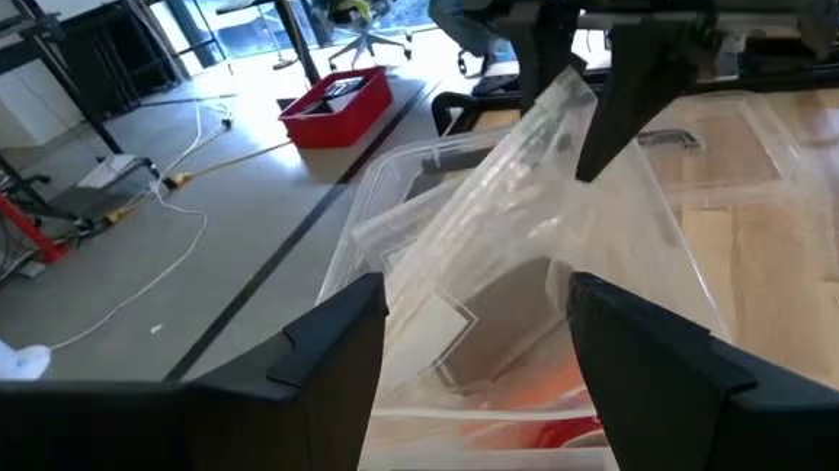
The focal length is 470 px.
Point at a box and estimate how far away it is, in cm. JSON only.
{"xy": [319, 130], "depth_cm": 265.4}
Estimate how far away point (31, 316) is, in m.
2.090
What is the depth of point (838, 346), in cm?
30.5
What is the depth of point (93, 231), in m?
2.644
